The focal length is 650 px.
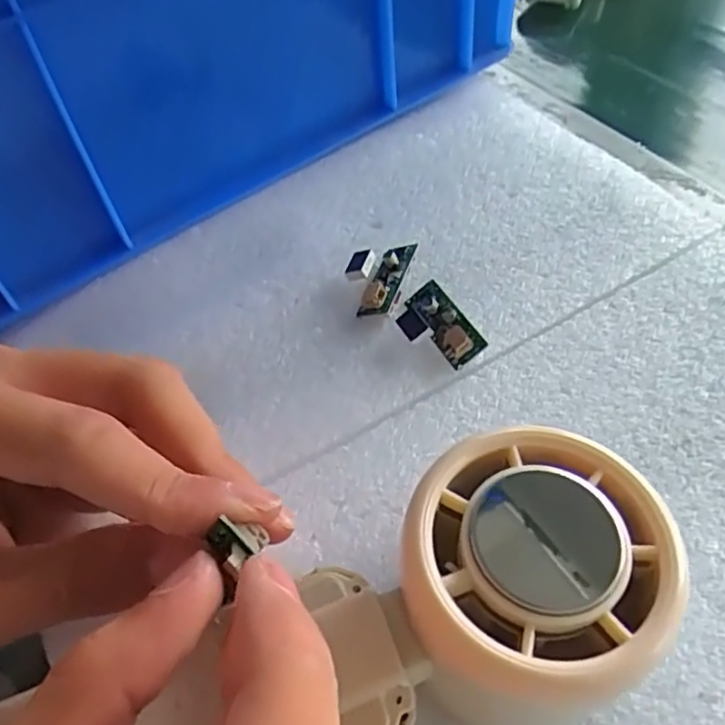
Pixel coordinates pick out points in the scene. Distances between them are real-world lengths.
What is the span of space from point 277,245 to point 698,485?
179 mm

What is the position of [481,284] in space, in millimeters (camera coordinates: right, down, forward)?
(46, -30, 249)

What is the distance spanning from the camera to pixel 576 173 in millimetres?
285

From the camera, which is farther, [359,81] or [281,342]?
[359,81]

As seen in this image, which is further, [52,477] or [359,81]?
[359,81]

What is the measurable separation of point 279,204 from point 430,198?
6.8 cm

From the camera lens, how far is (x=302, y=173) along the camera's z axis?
31.0 cm

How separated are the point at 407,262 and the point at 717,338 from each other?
0.369 feet

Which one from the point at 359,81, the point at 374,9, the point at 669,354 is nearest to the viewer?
the point at 669,354

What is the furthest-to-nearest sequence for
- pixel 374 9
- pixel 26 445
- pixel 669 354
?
1. pixel 374 9
2. pixel 669 354
3. pixel 26 445

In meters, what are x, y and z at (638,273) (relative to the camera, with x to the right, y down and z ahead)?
(0.103, -0.033, 0.243)

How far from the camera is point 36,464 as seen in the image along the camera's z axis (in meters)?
0.139

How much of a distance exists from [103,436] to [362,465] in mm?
85

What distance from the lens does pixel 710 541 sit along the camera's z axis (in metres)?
0.180

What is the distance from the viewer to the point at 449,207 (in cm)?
28.0

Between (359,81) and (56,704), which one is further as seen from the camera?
(359,81)

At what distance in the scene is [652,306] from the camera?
232 mm

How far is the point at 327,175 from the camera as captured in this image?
31.0 centimetres

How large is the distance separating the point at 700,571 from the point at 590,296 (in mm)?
103

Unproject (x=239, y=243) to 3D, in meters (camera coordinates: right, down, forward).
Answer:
(-0.053, -0.051, 0.278)

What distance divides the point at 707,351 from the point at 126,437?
7.33 inches

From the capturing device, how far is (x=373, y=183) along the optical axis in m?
0.301

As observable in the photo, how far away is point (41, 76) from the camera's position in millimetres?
224
